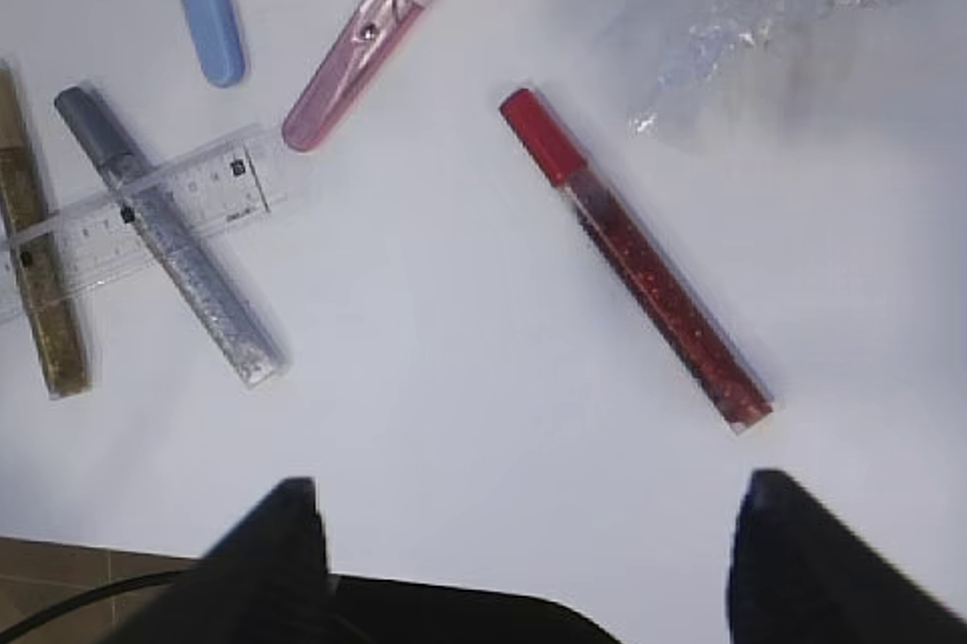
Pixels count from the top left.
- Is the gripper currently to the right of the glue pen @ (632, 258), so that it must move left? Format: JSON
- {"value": false}
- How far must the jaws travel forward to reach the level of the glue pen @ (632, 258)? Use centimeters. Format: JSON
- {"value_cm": 19.0}
